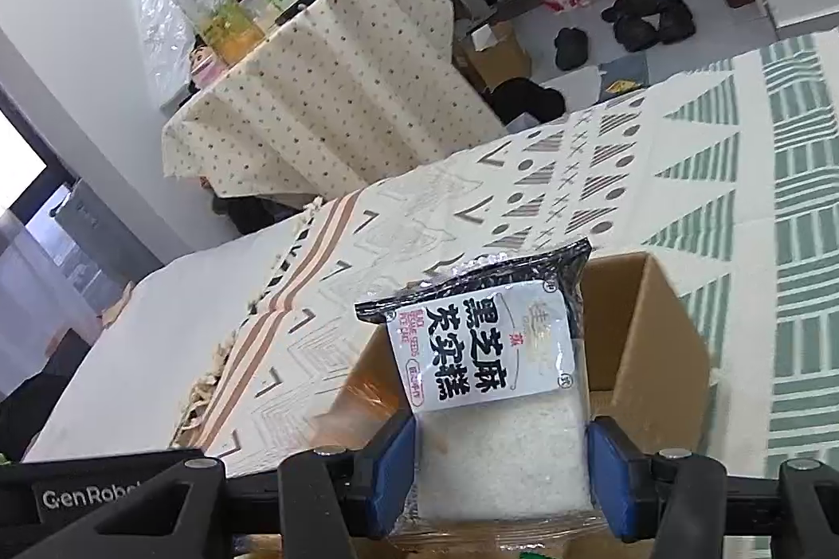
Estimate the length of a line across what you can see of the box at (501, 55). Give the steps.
Real size ≈ 18.0 cm
Edge pixels: (476, 71), (519, 44)
Size in the image = sqrt((519 - 476)^2 + (71 - 44)^2) = 51 px
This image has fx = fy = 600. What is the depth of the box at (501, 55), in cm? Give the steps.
Distance from the camera = focal length * real size / size in the image = 600 * 18.0 / 51 = 211.8 cm
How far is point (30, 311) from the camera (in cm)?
204.1
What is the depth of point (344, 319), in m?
0.58
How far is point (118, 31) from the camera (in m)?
1.41
